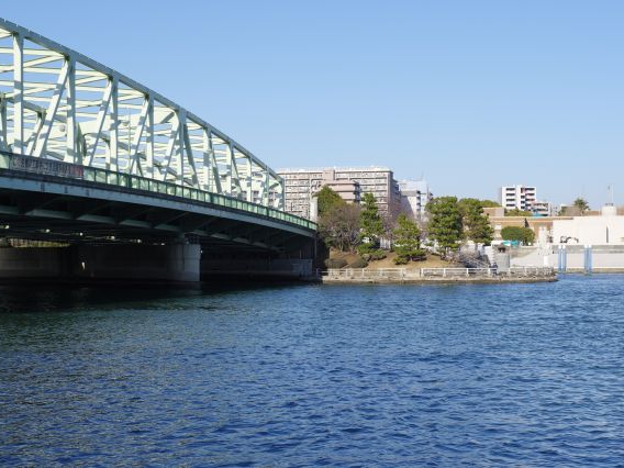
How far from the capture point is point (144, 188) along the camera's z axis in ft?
227

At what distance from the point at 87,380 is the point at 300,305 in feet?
133

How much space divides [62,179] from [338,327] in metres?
21.2

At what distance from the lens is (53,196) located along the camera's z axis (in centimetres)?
5721

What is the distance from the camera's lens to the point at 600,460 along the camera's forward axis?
2151cm

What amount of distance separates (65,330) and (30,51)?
95.0ft

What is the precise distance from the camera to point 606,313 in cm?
6450

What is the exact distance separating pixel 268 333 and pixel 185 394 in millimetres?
19843

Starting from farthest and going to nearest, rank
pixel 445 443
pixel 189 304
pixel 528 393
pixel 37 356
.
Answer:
pixel 189 304, pixel 37 356, pixel 528 393, pixel 445 443

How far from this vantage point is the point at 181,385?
31114mm

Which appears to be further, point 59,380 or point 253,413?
point 59,380

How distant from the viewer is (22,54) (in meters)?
59.8

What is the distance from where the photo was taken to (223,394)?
29.3 meters

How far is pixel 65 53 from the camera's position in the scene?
66080mm

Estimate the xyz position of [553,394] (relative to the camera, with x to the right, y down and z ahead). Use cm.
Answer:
(885, 591, 2983)

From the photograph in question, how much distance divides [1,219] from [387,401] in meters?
43.1

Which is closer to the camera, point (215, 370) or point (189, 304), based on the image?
point (215, 370)

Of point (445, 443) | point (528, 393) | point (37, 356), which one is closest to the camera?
point (445, 443)

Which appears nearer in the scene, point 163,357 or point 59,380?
point 59,380

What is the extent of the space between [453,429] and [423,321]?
106 feet

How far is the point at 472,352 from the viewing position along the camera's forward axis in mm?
40919

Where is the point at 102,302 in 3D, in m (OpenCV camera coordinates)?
(-18.94, 6.22, 73.34)

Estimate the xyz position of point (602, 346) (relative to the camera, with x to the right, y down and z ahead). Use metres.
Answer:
(15.56, 6.03, 43.52)
